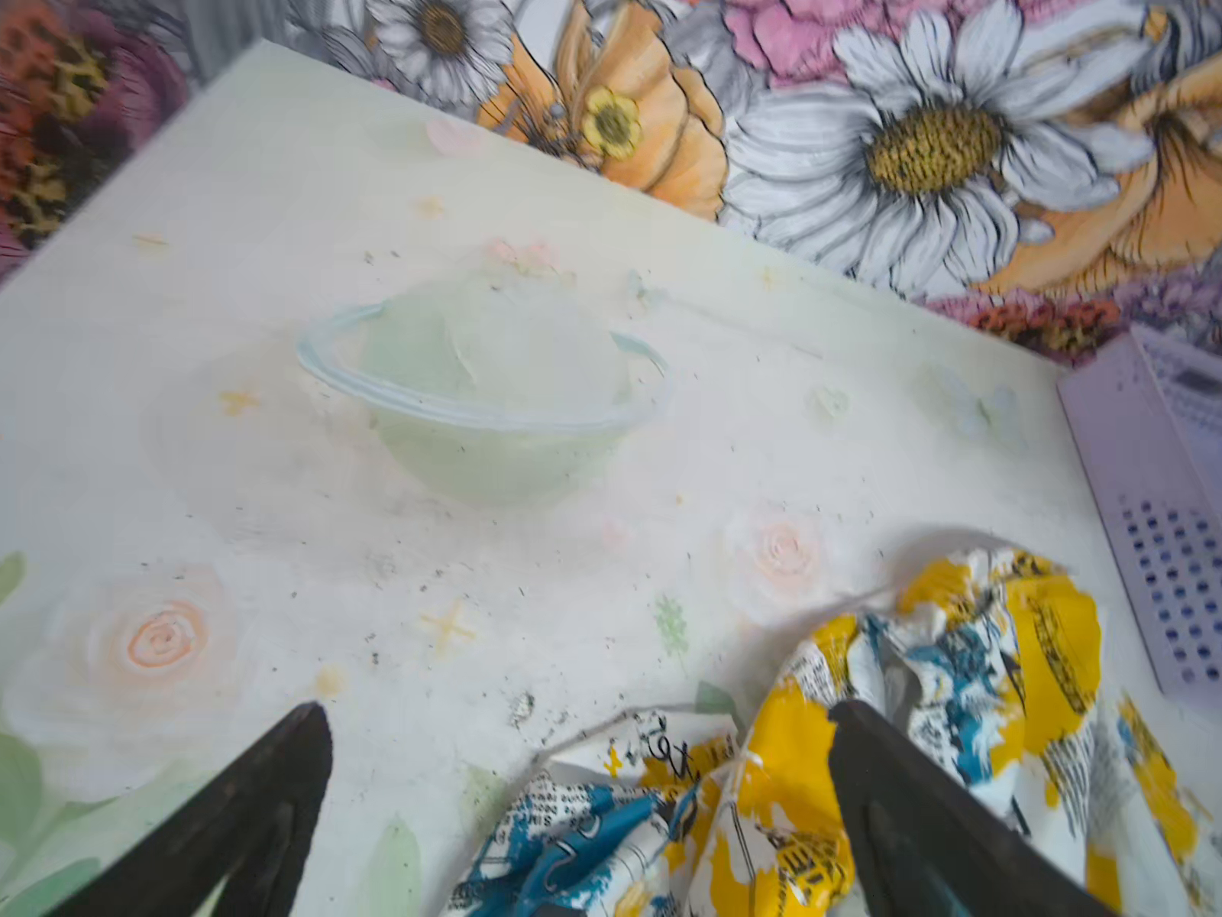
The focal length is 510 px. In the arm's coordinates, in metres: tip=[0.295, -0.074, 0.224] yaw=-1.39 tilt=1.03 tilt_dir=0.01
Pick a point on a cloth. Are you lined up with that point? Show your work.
Cloth: at (656, 823)
Going straight down, the gripper lands at: (469, 760)
Offset right in the image ≈ 0.090 m
Offset up in the image ≈ -0.026 m
Image right, in the arm's axes = (cos(yaw), sin(yaw)) = (cos(-1.39), sin(-1.39)) = (0.180, -0.984)
Image up, in the arm's axes = (-sin(yaw), cos(yaw)) = (0.984, 0.180)
Move = offset right · image right + offset up · image up = 0.090 · (0.180, -0.984) + (-0.026) · (0.984, 0.180) = (-0.009, -0.093) m
Target = tip + move = (0.295, -0.074) + (-0.009, -0.093) = (0.286, -0.167) m
Distance to move = √((-0.009)² + (-0.093)²) = 0.093 m
Lined up (within 0.02 m)? 0.093 ≥ 0.02, so no
